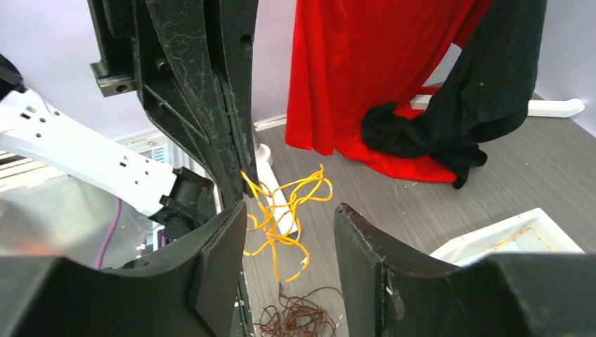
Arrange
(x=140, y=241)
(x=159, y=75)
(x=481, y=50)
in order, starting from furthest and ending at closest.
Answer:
1. (x=140, y=241)
2. (x=481, y=50)
3. (x=159, y=75)

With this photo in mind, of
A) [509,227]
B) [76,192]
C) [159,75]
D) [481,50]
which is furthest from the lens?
[76,192]

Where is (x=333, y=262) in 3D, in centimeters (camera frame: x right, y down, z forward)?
(6.2, 14.3, 48.2)

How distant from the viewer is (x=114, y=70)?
6.31 inches

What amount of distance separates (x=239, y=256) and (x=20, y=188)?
76.7 cm

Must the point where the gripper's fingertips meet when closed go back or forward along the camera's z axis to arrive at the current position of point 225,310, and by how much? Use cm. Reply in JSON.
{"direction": "back", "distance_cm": 4.6}

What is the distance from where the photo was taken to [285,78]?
687mm

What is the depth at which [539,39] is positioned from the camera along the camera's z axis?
27.7 cm

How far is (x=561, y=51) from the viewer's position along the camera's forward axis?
2.014ft

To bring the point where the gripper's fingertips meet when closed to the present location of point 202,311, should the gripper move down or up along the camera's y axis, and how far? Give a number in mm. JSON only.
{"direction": "down", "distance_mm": 17}

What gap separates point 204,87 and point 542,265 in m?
0.133

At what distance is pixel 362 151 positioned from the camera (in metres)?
0.578

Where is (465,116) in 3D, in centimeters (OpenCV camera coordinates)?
(20.7, -6.8, 36.5)

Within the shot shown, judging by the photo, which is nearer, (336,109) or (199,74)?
(199,74)

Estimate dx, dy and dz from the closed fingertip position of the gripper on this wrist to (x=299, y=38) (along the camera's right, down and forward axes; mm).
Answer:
(8, -168, 191)

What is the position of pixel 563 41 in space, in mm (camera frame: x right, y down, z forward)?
(541, -263, 605)

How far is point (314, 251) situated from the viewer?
49.5 centimetres

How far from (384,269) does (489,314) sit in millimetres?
32

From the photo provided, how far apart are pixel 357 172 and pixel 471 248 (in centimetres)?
23.0

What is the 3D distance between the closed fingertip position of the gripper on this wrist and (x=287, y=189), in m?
0.427

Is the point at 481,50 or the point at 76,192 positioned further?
the point at 76,192

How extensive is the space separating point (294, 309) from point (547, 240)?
0.362 metres

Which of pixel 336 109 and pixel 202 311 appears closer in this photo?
pixel 202 311

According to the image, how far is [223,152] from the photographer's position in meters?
0.152

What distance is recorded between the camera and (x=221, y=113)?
146 millimetres

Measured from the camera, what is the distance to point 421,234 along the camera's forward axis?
49.5 cm

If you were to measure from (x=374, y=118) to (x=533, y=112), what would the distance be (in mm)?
338
